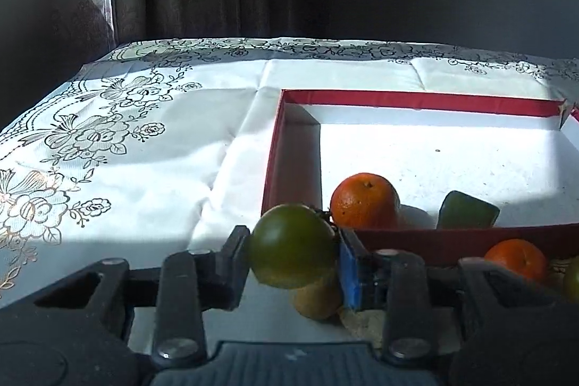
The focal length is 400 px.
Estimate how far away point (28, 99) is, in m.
0.681
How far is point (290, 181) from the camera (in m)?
0.299
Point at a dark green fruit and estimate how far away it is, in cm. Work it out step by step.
Position in the image: (292, 242)
Edge pixels: (292, 204), (292, 288)
Apparent span = 288 - 204 = 84 px
True span ~ 2.9 cm
Depth = focal length * true span / apparent span = 400 * 2.9 / 84 = 13.8 cm
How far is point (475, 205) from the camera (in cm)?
22.3
